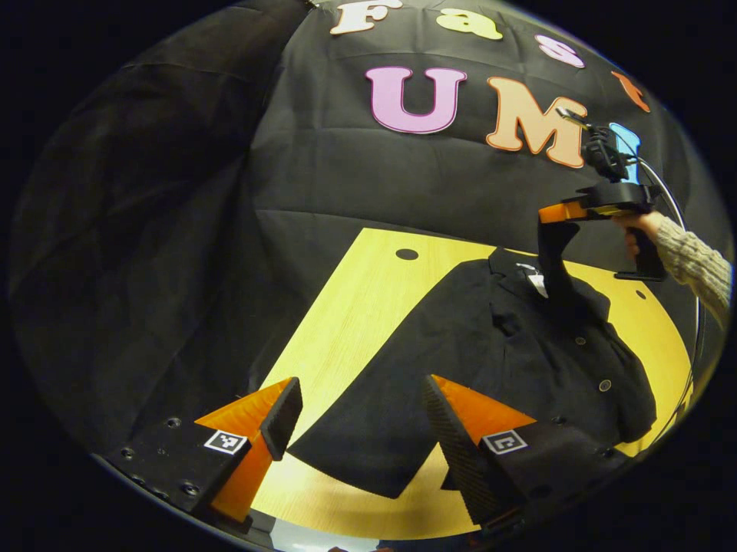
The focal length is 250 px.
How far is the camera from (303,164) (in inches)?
27.97

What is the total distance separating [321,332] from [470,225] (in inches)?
23.28

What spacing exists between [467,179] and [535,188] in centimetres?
21.6

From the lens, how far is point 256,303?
76.7 centimetres

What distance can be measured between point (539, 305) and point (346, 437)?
400mm

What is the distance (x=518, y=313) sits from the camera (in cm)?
34.2

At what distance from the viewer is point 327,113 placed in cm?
62.1

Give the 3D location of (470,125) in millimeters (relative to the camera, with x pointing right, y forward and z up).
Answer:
(297, 533, 500)

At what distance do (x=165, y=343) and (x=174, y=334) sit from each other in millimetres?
36

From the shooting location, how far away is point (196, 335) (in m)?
0.465

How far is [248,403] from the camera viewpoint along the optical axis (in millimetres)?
95

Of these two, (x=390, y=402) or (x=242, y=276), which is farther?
(x=242, y=276)

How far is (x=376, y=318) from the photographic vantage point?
14.10 inches

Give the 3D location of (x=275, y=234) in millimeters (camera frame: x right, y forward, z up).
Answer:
(-340, 831, 171)

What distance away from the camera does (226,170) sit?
58.0 centimetres

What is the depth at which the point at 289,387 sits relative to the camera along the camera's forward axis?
11.9 cm

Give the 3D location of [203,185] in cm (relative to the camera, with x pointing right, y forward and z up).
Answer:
(-44.3, 50.3, 27.9)

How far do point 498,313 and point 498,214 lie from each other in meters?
0.465

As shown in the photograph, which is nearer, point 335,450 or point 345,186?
point 335,450

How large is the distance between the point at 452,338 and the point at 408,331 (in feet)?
0.210

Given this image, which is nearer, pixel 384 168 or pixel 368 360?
pixel 368 360

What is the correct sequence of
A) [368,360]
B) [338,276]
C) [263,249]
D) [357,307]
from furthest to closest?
1. [263,249]
2. [338,276]
3. [357,307]
4. [368,360]

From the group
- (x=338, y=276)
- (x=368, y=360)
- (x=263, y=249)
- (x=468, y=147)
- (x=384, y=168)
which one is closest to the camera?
(x=368, y=360)
